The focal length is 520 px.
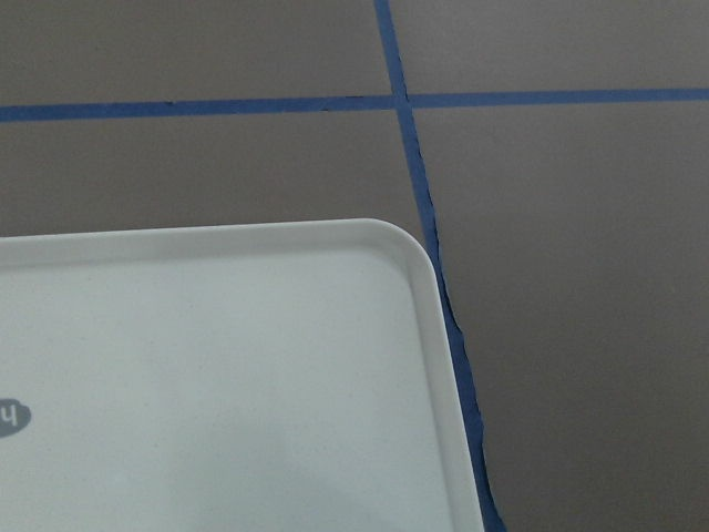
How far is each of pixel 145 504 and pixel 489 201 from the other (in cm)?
23.3

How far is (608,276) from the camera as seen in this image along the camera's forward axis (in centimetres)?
29.6

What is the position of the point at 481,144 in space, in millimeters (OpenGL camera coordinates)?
(76, 75, -312)

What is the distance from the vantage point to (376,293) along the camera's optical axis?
268 mm

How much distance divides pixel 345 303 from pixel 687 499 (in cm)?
20.1

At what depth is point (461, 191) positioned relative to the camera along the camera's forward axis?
299 mm

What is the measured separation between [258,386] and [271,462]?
0.035 meters

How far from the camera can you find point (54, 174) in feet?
0.861

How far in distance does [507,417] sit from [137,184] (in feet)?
0.735

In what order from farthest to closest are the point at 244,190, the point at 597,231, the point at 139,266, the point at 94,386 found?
1. the point at 597,231
2. the point at 244,190
3. the point at 139,266
4. the point at 94,386

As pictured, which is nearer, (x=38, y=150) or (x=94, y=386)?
(x=94, y=386)

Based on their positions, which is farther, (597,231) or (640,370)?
(597,231)

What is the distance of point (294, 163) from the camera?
0.287 meters

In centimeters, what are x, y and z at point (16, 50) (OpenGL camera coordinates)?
(-18.7, 12.0, -28.2)

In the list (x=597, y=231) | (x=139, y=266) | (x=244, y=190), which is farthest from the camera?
(x=597, y=231)

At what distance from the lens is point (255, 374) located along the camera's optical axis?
24.5 centimetres

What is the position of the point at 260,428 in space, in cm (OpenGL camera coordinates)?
(-4.3, -7.3, -23.7)

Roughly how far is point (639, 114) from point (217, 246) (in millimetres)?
285

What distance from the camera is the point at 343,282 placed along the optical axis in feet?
0.876

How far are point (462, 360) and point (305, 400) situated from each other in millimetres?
83

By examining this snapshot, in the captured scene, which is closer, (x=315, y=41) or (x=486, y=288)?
(x=486, y=288)

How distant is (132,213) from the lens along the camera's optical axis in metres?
0.262

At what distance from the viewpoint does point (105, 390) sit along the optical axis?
0.232 metres
